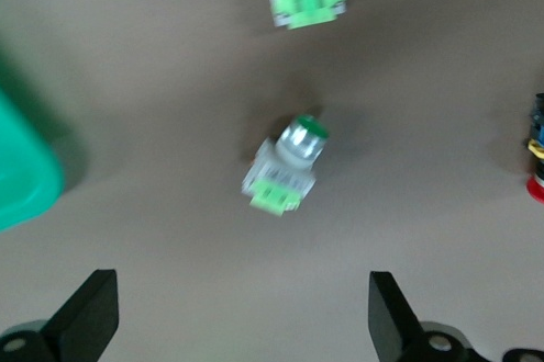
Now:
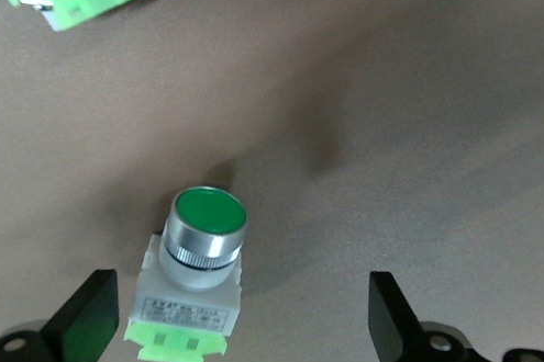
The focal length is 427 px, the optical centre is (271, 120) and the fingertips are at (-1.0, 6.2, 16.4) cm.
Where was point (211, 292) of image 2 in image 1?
[300, 171]
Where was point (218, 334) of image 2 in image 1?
[297, 196]
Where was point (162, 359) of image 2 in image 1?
[261, 207]
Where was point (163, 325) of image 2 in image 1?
[271, 185]
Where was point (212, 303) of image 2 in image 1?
[300, 176]
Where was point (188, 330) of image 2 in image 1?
[282, 190]
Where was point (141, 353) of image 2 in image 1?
[251, 201]
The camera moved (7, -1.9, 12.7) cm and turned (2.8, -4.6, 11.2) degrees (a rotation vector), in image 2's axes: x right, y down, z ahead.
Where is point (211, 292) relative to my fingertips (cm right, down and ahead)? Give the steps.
Same point in image 1: (300, 171)
Lens distortion: small
Corrected for the turn = (300, 171) rotated by (-2.8, 4.6, -11.2) degrees = (346, 183)
Disparity in x = 346 - 211 = 135 px
Pixels from centre = 346 - 271 = 75 px
Depth = (focal length * move right - pixels from centre * move ahead) / disparity = (427 * 7 - 75 * 12.7) / 135 = (2989 - 952.5) / 135 = 2036.5 / 135 = 15.1 cm
Right of the camera = (x - centre x) * depth / focal length = (211 - 271) * 15.1 / 427 = -2.1 cm
Down from the camera = (y - centre y) * depth / focal length = (292 - 120) * 15.1 / 427 = 6.1 cm
Offset = (right, down, depth) - fingertips = (-2.1, 6.1, 15.1) - (-1.0, 6.2, 16.4) = (-1.1, -0.1, -1.3) cm
Between the fingers? yes
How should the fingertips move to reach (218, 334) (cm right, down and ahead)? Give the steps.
Same point in image 1: (297, 196)
Lens distortion: small
Corrected for the turn = (297, 196) rotated by (-2.8, 4.6, -11.2) degrees = (349, 208)
Disparity in x = 349 - 218 = 131 px
Pixels from centre = 349 - 271 = 78 px
Depth = (focal length * move right - pixels from centre * move ahead) / disparity = (427 * 7 - 78 * 12.7) / 131 = (2989 - 990.6) / 131 = 1998.4 / 131 = 15.3 cm
Right of the camera = (x - centre x) * depth / focal length = (218 - 271) * 15.3 / 427 = -1.9 cm
Down from the camera = (y - centre y) * depth / focal length = (334 - 120) * 15.3 / 427 = 7.7 cm
Offset = (right, down, depth) - fingertips = (-1.9, 7.7, 15.3) - (-1.0, 6.2, 16.4) = (-0.9, 1.5, -1.1) cm
Between the fingers? maybe
